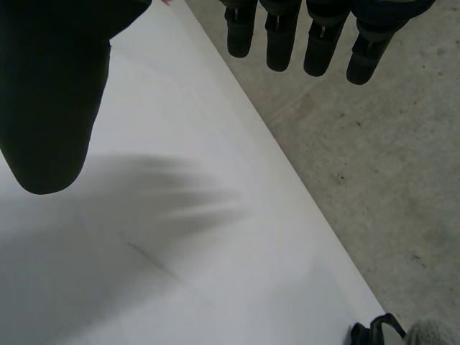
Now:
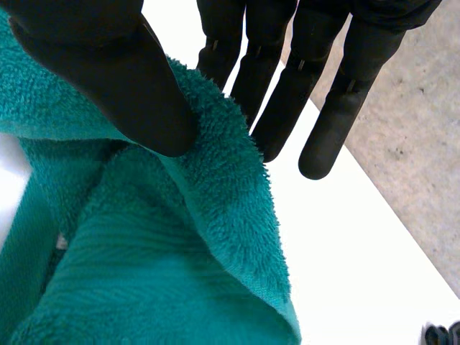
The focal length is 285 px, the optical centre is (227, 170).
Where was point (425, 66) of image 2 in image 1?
[361, 104]
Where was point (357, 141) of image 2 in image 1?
[305, 165]
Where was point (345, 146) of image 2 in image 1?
[293, 167]
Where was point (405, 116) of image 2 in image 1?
[346, 146]
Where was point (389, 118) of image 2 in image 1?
[333, 146]
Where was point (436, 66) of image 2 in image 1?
[370, 105]
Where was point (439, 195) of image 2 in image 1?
[372, 217]
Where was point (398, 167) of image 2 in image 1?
[339, 191]
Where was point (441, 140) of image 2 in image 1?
[374, 168]
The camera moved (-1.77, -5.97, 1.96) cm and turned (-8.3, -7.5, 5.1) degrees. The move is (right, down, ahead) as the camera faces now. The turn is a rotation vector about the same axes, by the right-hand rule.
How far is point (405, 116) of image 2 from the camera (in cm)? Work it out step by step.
In image 1: (346, 146)
Lens distortion: small
Corrected for the turn = (346, 146) rotated by (8.3, 7.5, -5.1) degrees = (392, 87)
Disparity in y = 87 − 116 = -29 px
Pixels from centre = 87 − 170 = -83 px
Depth = (focal length × move down − pixels from centre × move ahead) / disparity = (285 × (-5.97) − (-83) × 1.96) / (-29) = (-1701.45 − (-162.68)) / (-29) = -1538.77 / (-29) = 53.1 cm
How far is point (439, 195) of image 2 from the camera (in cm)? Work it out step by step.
In image 1: (372, 217)
Lens distortion: small
Corrected for the turn = (372, 217) rotated by (8.3, 7.5, -5.1) degrees = (423, 162)
Disparity in y = 162 − 195 = -33 px
Pixels from centre = 162 − 170 = -8 px
Depth = (focal length × move down − pixels from centre × move ahead) / disparity = (285 × (-5.97) − (-8) × 1.96) / (-33) = (-1701.45 − (-15.68)) / (-33) = -1685.77 / (-33) = 51.1 cm
